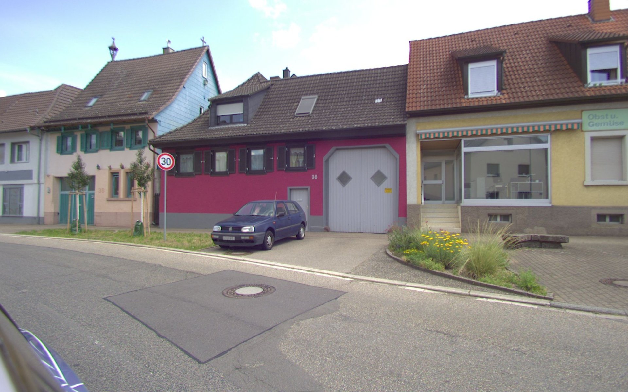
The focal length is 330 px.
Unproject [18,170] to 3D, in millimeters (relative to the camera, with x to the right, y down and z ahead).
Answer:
(-19009, -1571, 21348)

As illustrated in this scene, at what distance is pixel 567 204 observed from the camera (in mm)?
11553

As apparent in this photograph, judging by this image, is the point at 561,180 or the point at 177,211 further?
the point at 177,211

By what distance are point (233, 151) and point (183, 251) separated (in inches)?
299

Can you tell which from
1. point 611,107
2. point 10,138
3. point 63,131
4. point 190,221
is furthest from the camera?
point 10,138

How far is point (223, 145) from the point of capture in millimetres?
16091

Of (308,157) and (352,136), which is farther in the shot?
(308,157)

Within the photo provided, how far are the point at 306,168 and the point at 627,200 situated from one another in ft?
37.9

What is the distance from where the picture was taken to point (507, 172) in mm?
15825

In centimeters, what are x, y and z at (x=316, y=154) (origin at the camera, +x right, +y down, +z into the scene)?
(31, -177, 1476)

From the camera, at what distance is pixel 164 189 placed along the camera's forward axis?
1752cm

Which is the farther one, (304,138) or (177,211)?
(177,211)

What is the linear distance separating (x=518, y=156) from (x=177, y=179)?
1713 cm

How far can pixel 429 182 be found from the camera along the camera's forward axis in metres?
15.1

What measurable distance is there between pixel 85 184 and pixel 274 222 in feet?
35.2

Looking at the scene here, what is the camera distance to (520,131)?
11990 mm

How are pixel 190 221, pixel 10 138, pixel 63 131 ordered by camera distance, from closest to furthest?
pixel 190 221 < pixel 63 131 < pixel 10 138

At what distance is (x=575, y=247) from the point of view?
8.85 meters

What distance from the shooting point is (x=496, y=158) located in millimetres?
16023

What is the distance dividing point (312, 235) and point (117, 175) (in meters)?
12.8

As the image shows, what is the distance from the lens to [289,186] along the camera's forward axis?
15.2 metres

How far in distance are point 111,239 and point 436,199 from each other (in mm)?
14937

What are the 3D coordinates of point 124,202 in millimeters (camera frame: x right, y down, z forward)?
(-10439, 402, 18420)
